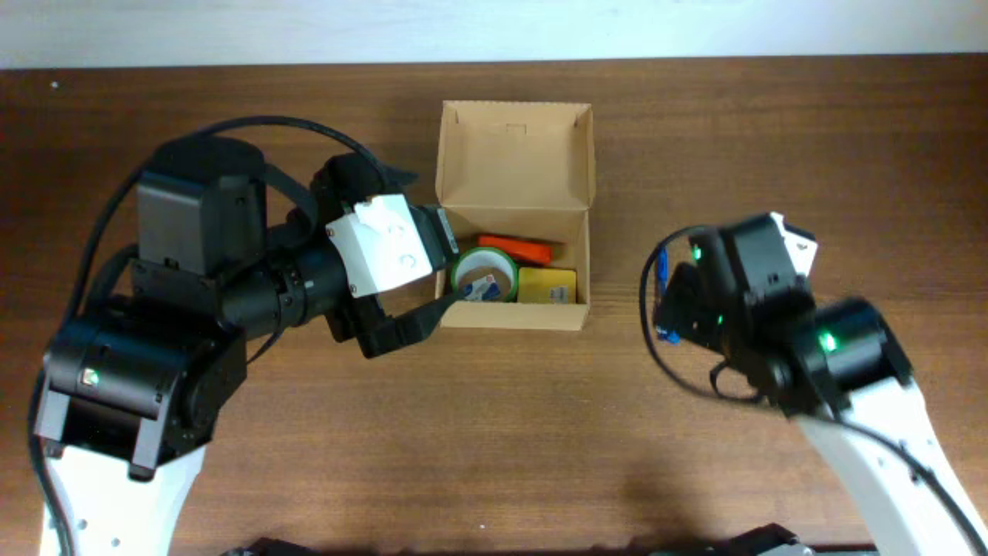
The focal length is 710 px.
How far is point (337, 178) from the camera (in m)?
0.493
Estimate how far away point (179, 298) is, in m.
0.389
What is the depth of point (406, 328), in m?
0.495
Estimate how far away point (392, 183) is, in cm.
54.3
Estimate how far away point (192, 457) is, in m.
0.378
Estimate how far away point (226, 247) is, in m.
0.393
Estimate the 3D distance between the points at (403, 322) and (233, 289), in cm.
12.2
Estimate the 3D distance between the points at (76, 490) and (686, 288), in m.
0.497
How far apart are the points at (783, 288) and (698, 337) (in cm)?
14.0
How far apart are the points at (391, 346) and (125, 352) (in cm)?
18.9
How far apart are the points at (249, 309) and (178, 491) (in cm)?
10.9
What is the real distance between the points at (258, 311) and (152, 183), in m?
0.103
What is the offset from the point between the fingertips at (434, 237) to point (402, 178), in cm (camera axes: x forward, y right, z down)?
-2.2, -2.3, -4.3
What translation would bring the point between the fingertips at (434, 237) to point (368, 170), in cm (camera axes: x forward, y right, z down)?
-5.8, -4.2, -4.4
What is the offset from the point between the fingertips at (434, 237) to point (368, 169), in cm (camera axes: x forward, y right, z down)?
-5.7, -4.3, -4.5
